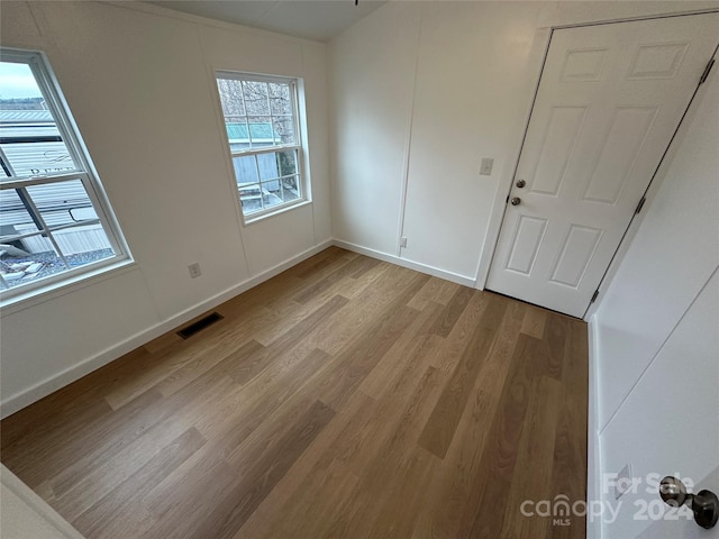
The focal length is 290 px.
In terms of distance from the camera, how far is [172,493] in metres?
1.32

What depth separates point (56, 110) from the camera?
1521mm

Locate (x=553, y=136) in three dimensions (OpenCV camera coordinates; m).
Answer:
(1.38, -0.95, 2.07)

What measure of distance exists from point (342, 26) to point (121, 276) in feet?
8.63

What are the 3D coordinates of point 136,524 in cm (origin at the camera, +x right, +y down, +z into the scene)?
(-94, 108, 122)

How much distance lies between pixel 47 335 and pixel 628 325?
3.30m

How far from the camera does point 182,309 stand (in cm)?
230

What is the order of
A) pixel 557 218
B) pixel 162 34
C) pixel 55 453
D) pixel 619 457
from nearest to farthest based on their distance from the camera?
pixel 619 457, pixel 55 453, pixel 162 34, pixel 557 218

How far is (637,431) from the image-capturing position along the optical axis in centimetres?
113

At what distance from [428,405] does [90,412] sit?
195 cm

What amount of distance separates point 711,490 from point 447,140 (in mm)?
2423

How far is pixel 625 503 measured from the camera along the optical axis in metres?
1.06

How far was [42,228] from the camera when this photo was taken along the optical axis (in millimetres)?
1609

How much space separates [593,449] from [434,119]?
246 cm

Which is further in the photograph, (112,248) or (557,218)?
(557,218)

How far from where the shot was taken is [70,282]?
172cm

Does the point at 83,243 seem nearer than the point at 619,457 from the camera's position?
No

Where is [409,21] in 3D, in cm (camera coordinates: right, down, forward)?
(39, -194, 228)

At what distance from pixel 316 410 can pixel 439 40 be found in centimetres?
276

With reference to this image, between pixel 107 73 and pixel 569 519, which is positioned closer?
pixel 569 519

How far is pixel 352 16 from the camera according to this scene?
2.39 meters

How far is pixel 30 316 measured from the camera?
1.60 metres

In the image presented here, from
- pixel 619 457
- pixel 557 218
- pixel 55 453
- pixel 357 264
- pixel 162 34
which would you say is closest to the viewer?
pixel 619 457
